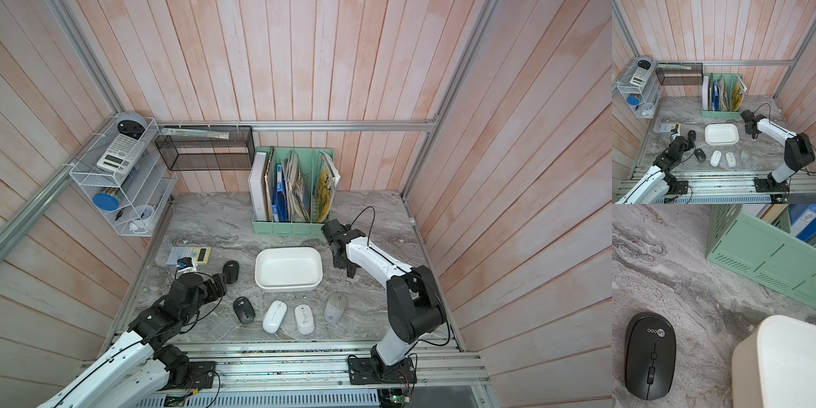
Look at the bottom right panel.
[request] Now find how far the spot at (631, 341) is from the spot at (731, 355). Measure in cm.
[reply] 14.8 cm.
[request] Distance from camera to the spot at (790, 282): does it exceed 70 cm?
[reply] Nope.
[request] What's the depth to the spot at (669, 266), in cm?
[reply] 31.8 cm.
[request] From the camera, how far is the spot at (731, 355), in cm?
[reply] 30.3 cm.
